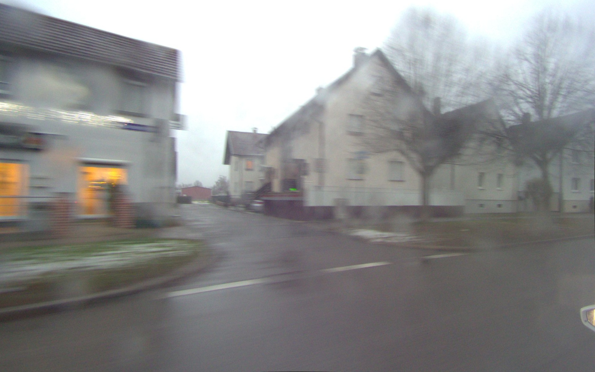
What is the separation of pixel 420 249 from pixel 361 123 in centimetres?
1299

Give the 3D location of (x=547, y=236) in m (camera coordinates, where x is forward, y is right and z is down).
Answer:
(10.94, 8.87, 1.66)

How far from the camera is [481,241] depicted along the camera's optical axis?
30.4 feet

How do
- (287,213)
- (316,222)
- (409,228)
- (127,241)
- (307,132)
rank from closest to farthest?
(127,241) → (409,228) → (316,222) → (287,213) → (307,132)

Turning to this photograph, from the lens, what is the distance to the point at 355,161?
11.4 metres

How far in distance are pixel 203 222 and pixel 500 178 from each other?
25.7 meters

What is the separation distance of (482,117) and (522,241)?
13.7ft

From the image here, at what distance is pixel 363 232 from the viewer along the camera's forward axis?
10445 millimetres

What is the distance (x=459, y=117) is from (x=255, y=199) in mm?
16408

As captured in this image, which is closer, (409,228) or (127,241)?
(127,241)

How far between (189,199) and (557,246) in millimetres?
64097

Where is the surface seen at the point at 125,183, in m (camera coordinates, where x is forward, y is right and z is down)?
(12.96, -7.43, -0.21)

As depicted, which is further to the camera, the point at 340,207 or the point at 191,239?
the point at 340,207

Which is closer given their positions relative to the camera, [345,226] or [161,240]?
[161,240]

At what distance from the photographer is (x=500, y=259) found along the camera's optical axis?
277 inches

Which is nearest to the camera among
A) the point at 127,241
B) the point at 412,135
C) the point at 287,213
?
the point at 127,241

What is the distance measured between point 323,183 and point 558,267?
1048 centimetres

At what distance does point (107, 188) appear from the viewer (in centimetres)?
1178

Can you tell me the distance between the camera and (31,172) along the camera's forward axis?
11.3 metres

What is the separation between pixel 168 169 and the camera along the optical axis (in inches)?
550

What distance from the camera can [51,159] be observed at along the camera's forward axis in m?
11.7

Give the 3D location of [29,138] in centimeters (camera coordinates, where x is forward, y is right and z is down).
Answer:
(1124, -995, -177)

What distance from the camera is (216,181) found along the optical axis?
5532 cm
